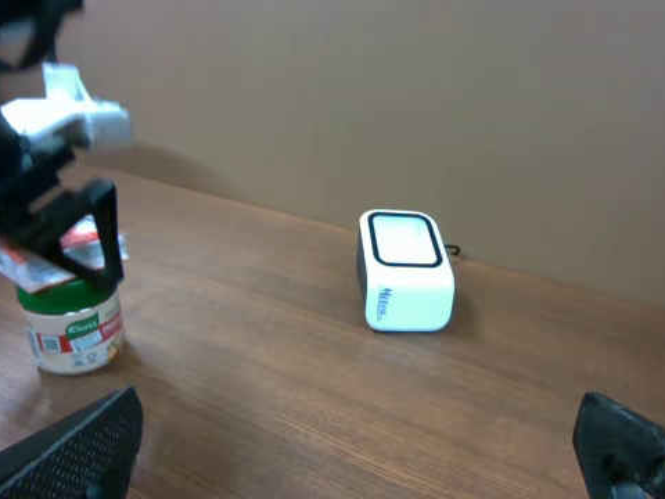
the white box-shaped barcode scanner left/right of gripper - right
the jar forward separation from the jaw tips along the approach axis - 20.8 centimeters
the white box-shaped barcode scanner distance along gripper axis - 32.6 centimeters
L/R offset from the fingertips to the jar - left: 21.3 centimeters
